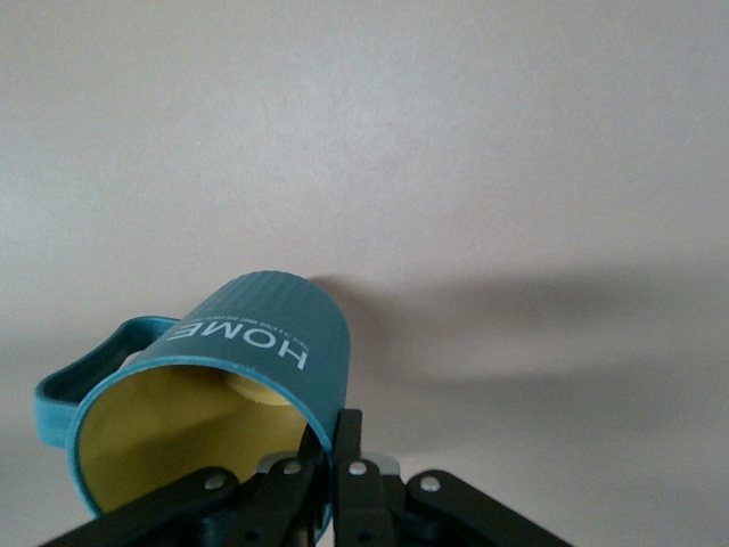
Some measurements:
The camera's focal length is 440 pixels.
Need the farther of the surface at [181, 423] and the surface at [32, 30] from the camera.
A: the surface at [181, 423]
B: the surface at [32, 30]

B

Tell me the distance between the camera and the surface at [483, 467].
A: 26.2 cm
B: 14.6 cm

A

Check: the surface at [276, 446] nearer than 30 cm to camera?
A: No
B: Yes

B

